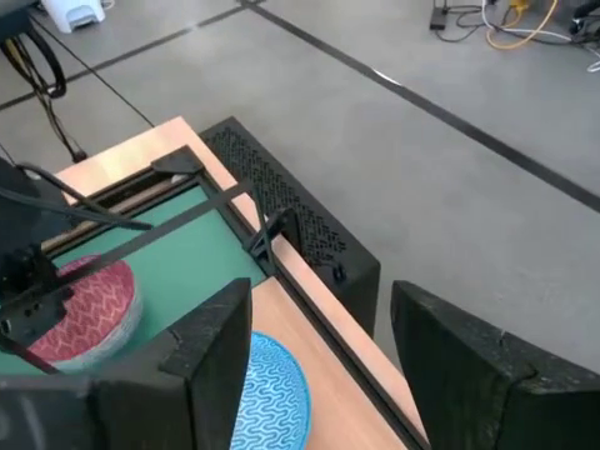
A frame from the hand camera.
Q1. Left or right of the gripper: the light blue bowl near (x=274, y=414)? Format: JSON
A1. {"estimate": "left"}

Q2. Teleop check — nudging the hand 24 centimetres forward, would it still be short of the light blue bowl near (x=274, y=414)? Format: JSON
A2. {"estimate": false}

